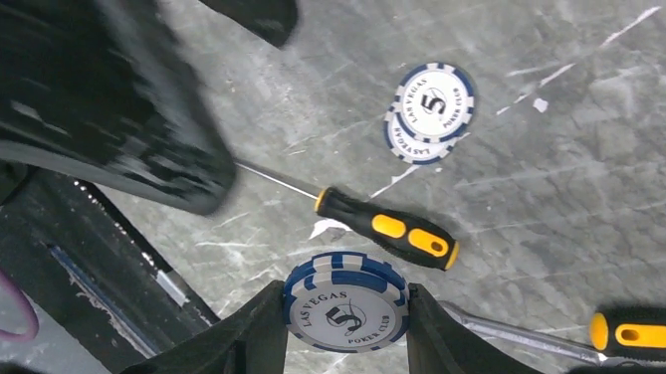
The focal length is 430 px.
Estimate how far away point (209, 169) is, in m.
0.071
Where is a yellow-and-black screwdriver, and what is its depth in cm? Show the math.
Location: (413, 239)
Endpoints: (240, 160), (455, 257)
Apparent span = √((455 − 240)² + (257 − 160)²) = 236 px
True span ≈ 14.0 cm
Depth = focal length × true span ÷ apparent span = 430 × 14.0 ÷ 236 = 25.5 cm
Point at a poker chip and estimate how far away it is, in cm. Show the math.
Location: (434, 96)
Endpoints: (393, 103), (474, 103)
Apparent span = 474 − 393 = 81 px
True span ≈ 4.1 cm
Depth = focal length × true span ÷ apparent span = 430 × 4.1 ÷ 81 = 21.8 cm
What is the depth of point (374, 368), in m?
0.313
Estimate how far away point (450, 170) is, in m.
0.241
